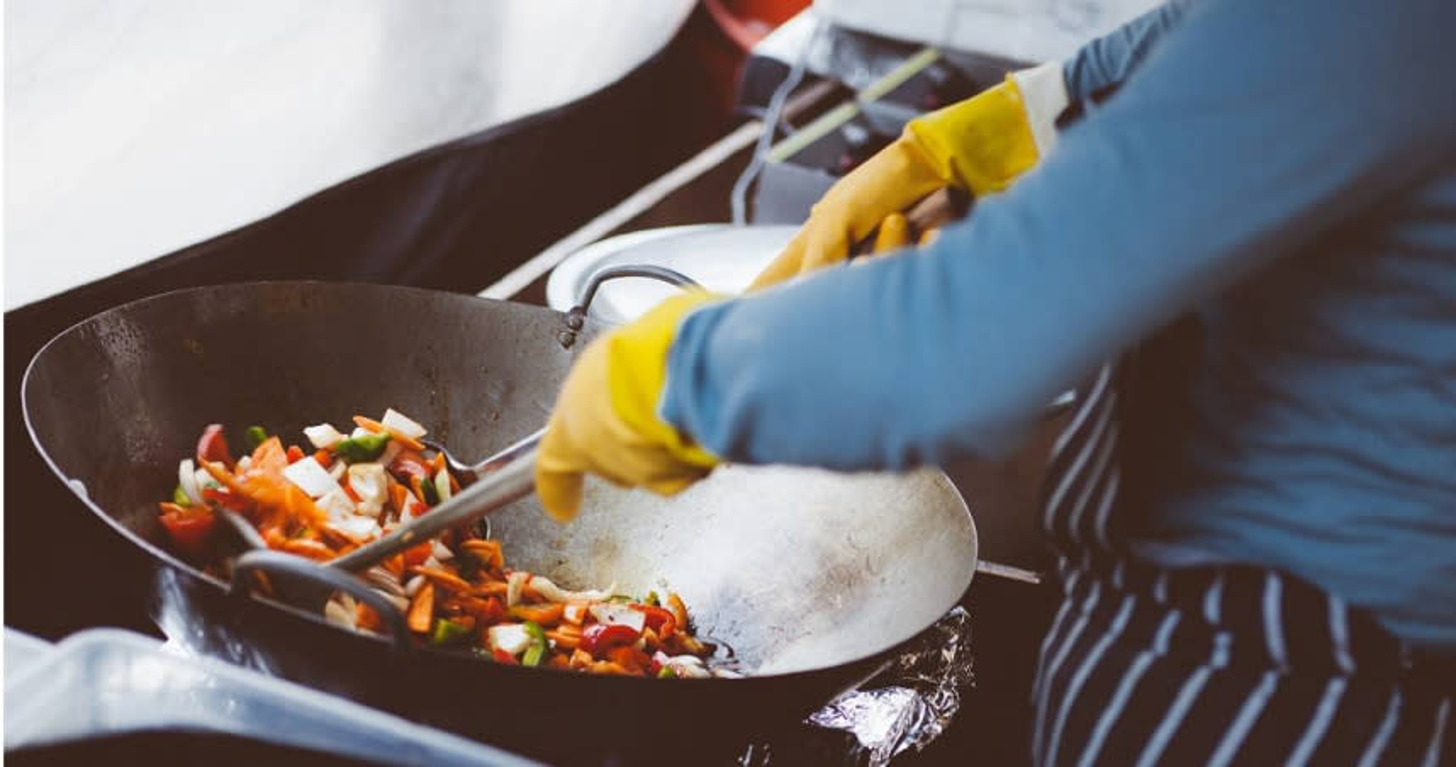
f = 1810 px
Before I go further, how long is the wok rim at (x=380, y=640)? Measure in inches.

21 inches end to end.

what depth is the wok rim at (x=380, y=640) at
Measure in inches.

37 inches or so.

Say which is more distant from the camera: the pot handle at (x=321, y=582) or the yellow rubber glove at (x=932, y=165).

Looks like the yellow rubber glove.

